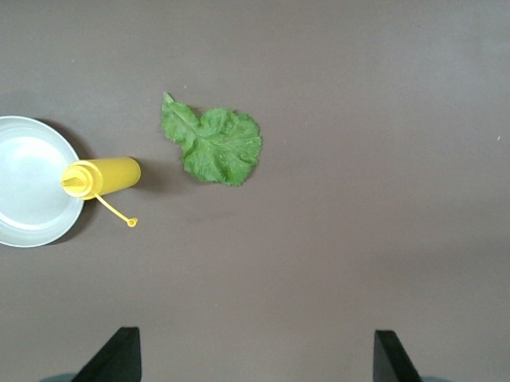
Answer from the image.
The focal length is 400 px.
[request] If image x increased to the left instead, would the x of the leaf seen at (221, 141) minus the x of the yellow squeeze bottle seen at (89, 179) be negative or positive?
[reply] negative
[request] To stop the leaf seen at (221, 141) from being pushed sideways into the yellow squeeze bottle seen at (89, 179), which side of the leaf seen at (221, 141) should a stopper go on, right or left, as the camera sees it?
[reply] left
